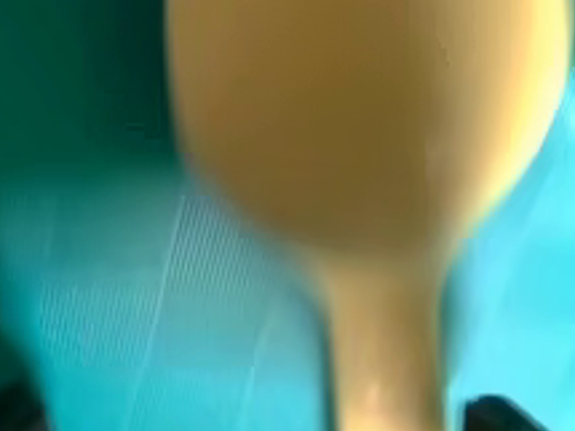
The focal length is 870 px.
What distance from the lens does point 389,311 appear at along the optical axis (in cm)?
9.4

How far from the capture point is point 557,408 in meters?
0.11

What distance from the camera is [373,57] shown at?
0.219 ft

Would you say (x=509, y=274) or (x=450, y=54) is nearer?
(x=450, y=54)

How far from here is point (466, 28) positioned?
67mm

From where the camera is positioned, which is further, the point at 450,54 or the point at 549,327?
the point at 549,327

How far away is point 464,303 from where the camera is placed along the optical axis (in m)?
0.10

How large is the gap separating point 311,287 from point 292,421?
2.0 centimetres

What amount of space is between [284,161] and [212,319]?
0.097ft

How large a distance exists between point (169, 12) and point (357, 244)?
2.6 centimetres

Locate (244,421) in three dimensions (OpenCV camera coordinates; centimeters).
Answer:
(-0.5, 2.4, 10.5)

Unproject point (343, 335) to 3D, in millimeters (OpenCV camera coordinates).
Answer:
(6, 13, 96)

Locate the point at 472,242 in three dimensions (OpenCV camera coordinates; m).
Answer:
(0.020, 0.003, 0.095)

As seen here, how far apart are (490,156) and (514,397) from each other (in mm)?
47

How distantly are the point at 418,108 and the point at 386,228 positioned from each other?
0.45 inches

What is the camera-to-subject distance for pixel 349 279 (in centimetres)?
9.1

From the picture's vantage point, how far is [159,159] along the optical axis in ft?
0.27

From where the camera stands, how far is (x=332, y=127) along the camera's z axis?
70mm

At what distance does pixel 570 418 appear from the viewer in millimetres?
113

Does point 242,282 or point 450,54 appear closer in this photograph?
point 450,54
